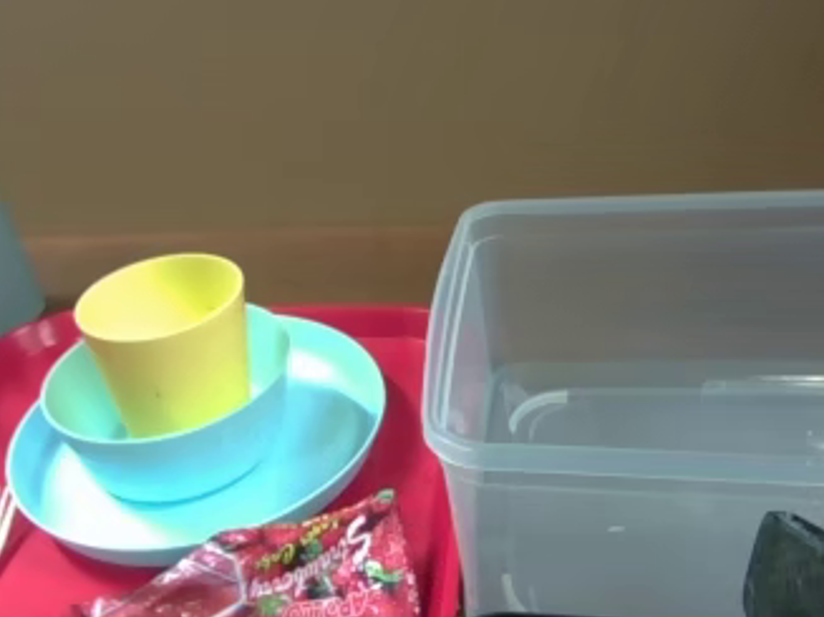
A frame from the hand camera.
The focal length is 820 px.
<question>On the screen, to get to the light blue plate seen at (x=129, y=532), which vertical direction does the small yellow plastic cup need to take?</question>
<answer>down</answer>
<question>which way from the jaws is the light blue plate seen at (x=129, y=532) in the image, right or left?</question>
<answer>left</answer>
<question>Gripper fixed: must the small yellow plastic cup move left to align with it? Return a boolean.</question>
<answer>false</answer>
<question>In this gripper-camera shot, is the bowl seen at (x=170, y=467) positioned more than 200 mm from the fingertips, measured point to point? Return a boolean.</question>
<answer>true</answer>
